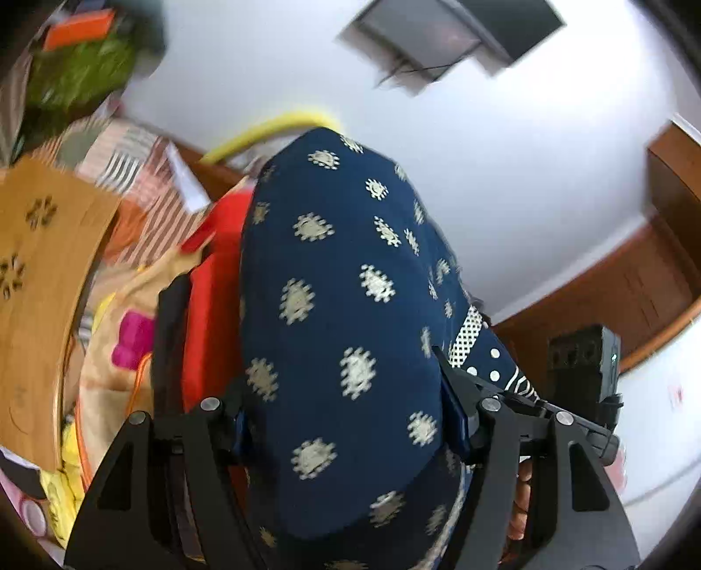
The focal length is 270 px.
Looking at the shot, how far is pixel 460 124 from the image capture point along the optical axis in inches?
37.83

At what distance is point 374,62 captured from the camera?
78.1cm

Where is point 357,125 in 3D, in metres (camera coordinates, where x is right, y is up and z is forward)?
(0.027, 0.663, 1.006)

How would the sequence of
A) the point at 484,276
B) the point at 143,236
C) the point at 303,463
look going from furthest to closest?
the point at 484,276 → the point at 143,236 → the point at 303,463

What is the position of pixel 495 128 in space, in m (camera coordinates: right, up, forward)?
(0.658, 0.696, 0.947)

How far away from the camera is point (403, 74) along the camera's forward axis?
811 millimetres

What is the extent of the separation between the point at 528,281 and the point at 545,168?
100.3 centimetres

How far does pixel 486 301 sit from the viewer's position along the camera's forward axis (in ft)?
6.524

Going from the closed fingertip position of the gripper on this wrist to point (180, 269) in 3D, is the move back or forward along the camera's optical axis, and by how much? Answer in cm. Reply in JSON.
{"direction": "forward", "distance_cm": 21.4}

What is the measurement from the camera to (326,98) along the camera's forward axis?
2.977 feet

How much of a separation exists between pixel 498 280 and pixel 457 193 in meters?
0.876

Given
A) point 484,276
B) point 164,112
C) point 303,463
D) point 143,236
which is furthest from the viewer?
point 484,276

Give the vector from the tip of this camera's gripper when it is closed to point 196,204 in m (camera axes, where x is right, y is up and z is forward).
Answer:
(-0.373, 0.221, 0.426)

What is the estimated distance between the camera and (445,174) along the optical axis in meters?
1.173

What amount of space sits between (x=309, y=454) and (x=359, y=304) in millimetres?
48

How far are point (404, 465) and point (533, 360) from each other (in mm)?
2147

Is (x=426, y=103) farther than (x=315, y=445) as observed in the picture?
Yes

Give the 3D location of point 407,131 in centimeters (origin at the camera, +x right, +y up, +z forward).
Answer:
(24.4, 64.9, 101.8)

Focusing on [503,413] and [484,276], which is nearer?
[503,413]

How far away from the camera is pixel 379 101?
3.003 ft

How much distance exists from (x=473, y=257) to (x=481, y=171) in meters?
0.623

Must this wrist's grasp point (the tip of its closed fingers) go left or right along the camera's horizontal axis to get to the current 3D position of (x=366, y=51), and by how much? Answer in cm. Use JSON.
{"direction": "right", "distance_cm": 6.1}

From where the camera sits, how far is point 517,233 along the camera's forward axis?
1422 millimetres

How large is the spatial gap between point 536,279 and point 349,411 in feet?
7.311

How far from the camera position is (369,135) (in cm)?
103.9

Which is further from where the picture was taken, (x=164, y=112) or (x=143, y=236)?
(x=164, y=112)

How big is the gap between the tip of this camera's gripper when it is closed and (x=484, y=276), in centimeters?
188.1
